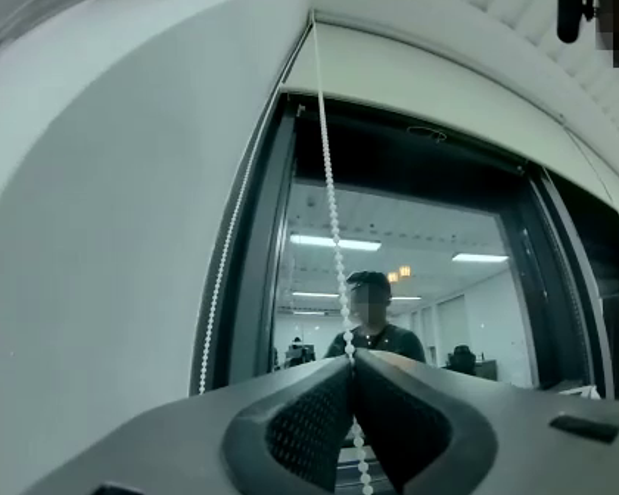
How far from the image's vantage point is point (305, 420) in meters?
0.068

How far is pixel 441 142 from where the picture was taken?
0.513 meters

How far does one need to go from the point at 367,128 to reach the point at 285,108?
0.678 ft

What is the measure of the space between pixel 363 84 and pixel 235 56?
0.370 m

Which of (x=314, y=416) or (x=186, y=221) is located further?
(x=186, y=221)

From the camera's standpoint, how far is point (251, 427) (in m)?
0.052

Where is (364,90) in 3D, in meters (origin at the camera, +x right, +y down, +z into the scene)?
(0.120, -0.379, 0.456)

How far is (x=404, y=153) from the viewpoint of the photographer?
54.2cm

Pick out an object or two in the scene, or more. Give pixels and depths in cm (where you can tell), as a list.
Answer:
- blind [464,74]: 67.9 cm
- white bead cord [329,193]

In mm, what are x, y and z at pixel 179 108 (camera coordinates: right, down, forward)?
(-111, -113, 158)

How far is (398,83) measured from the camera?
0.500 metres

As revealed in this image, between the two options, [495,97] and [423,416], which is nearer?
[423,416]

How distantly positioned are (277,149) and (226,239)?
0.747ft

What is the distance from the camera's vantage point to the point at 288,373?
85 millimetres

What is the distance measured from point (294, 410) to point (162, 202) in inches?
6.80

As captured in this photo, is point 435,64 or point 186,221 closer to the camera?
point 186,221

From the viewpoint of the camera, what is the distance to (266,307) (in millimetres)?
309

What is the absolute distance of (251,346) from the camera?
276 millimetres
